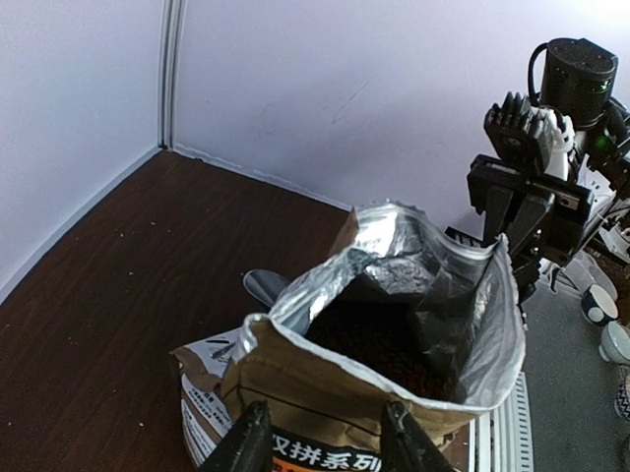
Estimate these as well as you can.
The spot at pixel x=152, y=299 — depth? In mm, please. Approx. 420 mm
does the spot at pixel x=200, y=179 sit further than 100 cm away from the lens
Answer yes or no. No
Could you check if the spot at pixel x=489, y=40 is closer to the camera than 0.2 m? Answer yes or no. No
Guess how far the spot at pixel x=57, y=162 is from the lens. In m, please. Approx. 0.407 m
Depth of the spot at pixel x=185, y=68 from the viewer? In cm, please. Approx. 60.4 cm
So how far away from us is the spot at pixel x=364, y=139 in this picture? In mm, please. Approx. 645 mm
